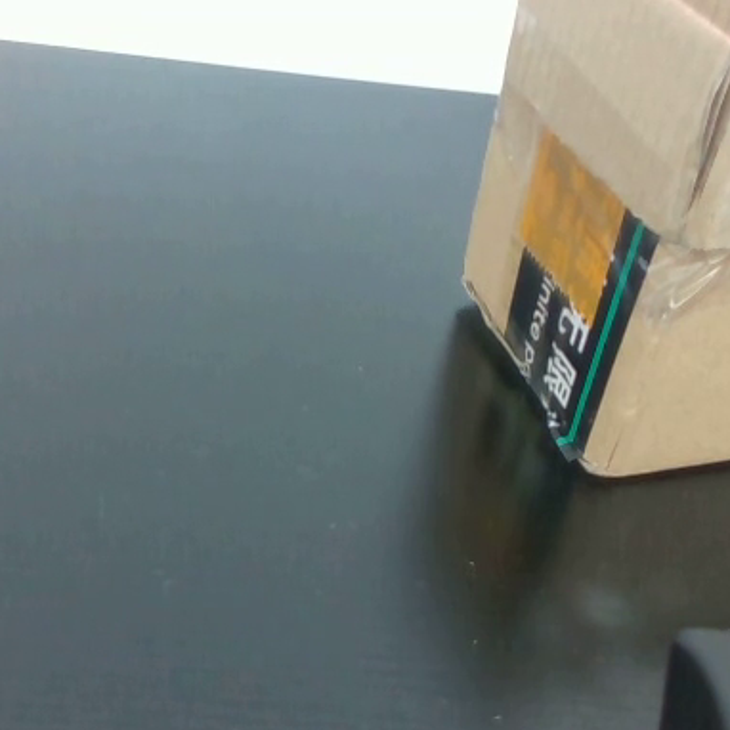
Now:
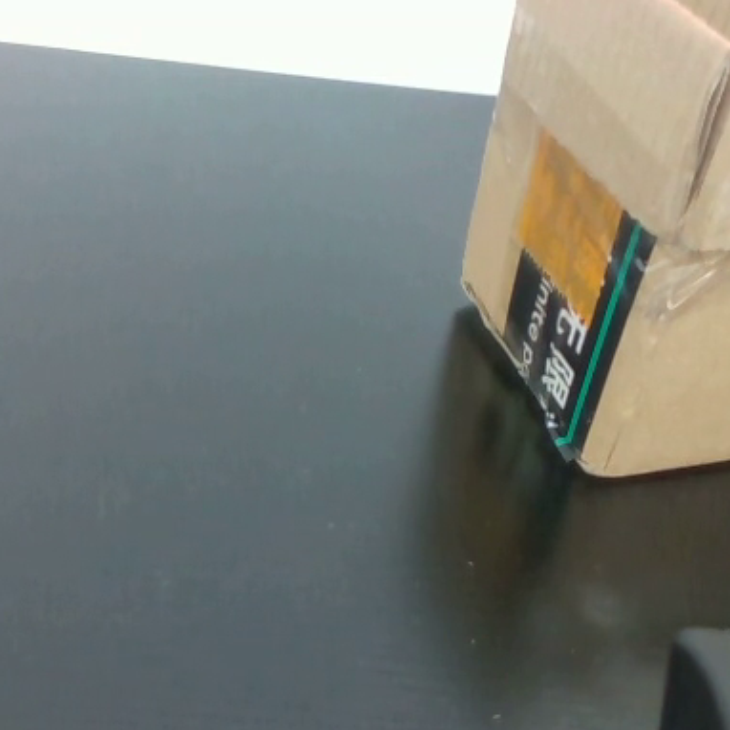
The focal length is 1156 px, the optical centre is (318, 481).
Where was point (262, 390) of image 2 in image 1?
[263, 389]
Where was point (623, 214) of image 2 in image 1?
[626, 213]
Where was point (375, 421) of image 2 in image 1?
[376, 420]
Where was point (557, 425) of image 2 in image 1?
[558, 424]
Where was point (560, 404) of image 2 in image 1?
[562, 403]
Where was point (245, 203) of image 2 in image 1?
[246, 201]
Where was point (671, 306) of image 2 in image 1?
[674, 305]
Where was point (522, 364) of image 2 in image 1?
[524, 363]
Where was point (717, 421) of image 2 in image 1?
[719, 420]
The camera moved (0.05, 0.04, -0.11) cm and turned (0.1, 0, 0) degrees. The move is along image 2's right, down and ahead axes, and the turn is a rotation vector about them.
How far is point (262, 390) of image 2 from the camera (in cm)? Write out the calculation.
In image 1: (263, 389)
Lens distortion: small
With the camera's turn undone = (263, 389) rotated by (-0.1, 0, 0) degrees = (263, 391)
Parallax in x = 263 - 262 = 1 px, too small to triangulate
Depth ≈ 36.4 cm
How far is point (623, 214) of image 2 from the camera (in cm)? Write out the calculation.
In image 1: (626, 213)
Lens distortion: small
With the camera's turn undone = (626, 213) rotated by (-0.1, 0, 0) degrees = (626, 215)
Parallax in x = 626 - 623 = 3 px, too small to triangulate
Depth ≈ 30.4 cm
